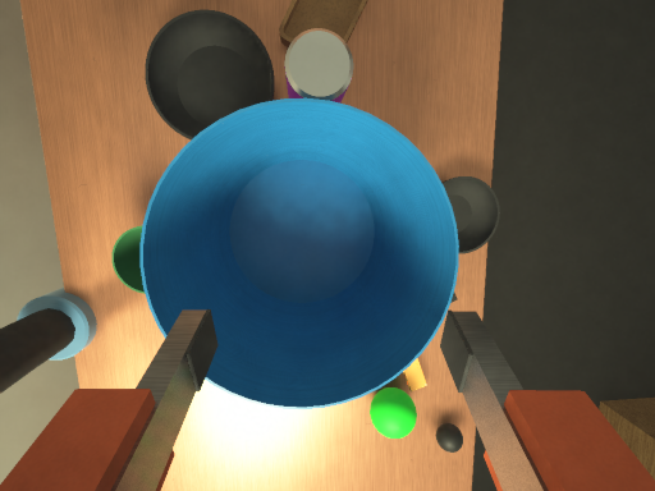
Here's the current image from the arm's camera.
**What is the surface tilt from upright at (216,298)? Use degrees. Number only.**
7

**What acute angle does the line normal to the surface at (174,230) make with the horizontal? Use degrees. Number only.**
3

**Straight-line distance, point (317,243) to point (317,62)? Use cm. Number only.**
22.4

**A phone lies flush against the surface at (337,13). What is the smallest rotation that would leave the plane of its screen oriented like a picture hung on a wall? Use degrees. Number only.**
90

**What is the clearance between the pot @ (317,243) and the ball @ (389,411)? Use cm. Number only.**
14.3

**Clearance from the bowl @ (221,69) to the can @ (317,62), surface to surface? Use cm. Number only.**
1.6

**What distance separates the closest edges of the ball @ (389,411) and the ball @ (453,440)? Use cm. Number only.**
5.9

